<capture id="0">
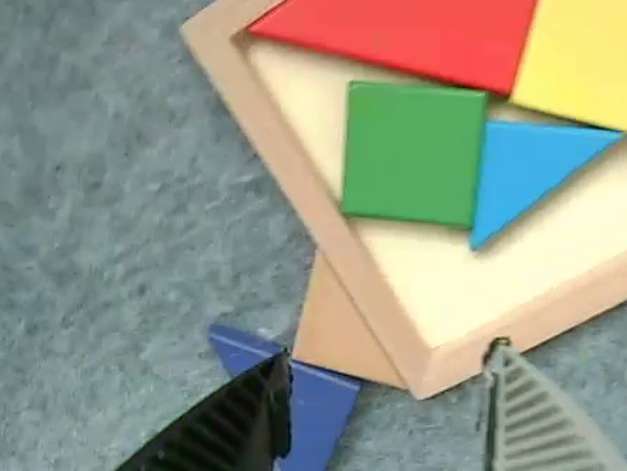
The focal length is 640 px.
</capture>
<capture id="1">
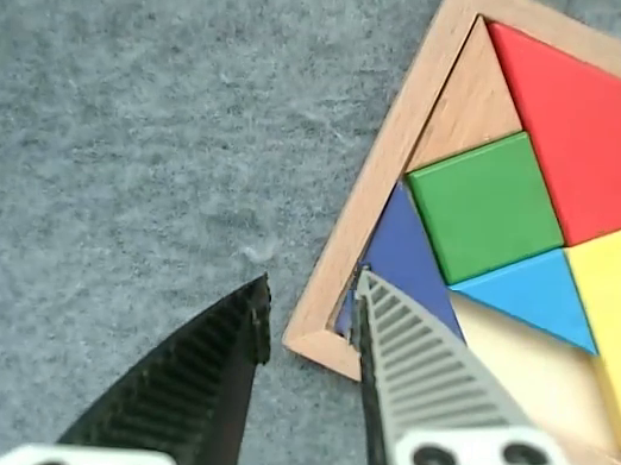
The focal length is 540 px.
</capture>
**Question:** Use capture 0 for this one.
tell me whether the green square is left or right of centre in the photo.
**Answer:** right

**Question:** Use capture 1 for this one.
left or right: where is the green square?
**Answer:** right

